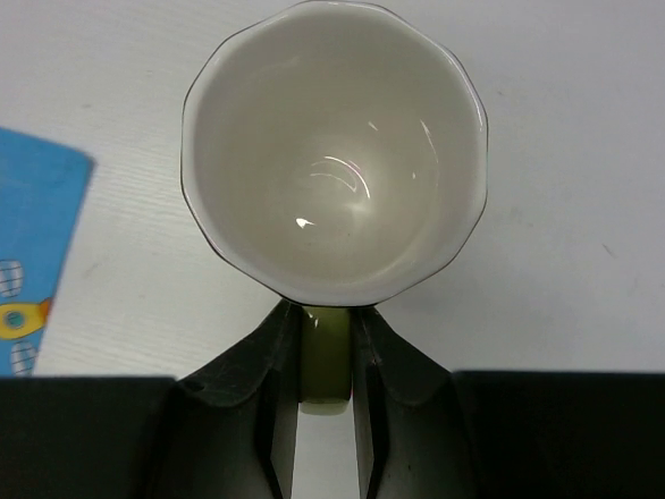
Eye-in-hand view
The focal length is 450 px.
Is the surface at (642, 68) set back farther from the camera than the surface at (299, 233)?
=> yes
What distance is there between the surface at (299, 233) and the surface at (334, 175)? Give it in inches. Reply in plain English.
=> Straight-line distance, the surface at (299, 233) to the surface at (334, 175): 0.9 in.
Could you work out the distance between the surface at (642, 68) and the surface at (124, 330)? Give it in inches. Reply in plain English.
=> Between the surface at (642, 68) and the surface at (124, 330), the distance is 14.2 in.
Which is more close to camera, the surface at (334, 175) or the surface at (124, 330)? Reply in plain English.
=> Comparing the surface at (334, 175) and the surface at (124, 330), the smaller distance from the camera belongs to the surface at (334, 175).
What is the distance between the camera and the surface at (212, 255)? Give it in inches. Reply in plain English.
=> The depth of the surface at (212, 255) is 10.2 in.
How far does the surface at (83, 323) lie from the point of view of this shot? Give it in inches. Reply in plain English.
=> Seen from the camera, the surface at (83, 323) lies at a depth of 9.9 in.
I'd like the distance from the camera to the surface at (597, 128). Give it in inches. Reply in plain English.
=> The camera is separated from the surface at (597, 128) by 11.2 in.
